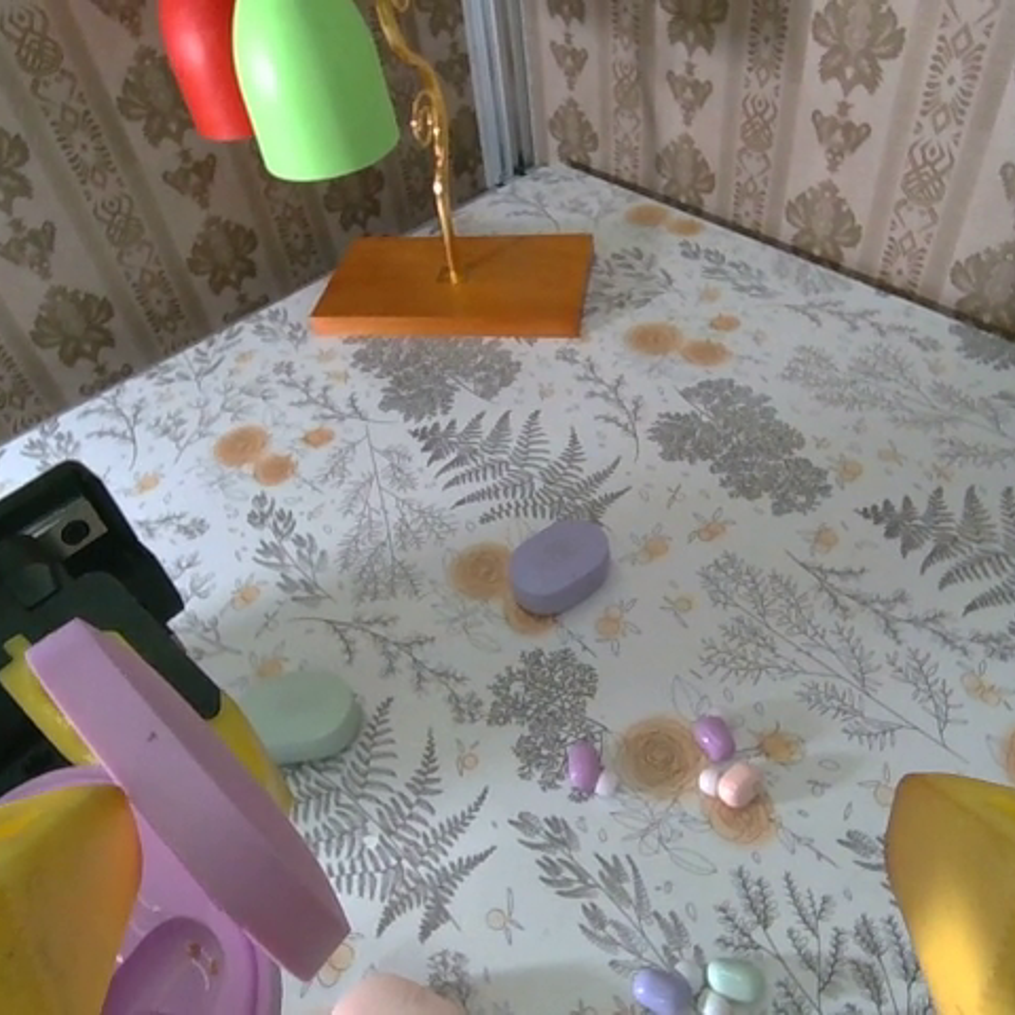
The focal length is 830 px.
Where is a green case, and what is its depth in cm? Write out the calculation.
Position in the image: (297, 717)
Opposite edges: (292, 670), (313, 763)
Apparent size = √((313 - 292)² + (763 - 670)²) = 95 px
Physical size ≈ 4.7 cm
Distance from the camera = focal length · physical size / apparent size = 830 · 4.7 / 95 = 41.1 cm
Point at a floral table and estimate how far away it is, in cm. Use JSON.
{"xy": [878, 423], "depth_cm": 52.1}
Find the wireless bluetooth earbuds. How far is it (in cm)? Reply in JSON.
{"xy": [739, 785], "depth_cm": 36.1}
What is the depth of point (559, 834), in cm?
36.9
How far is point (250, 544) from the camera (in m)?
0.51
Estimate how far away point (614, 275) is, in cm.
67.1
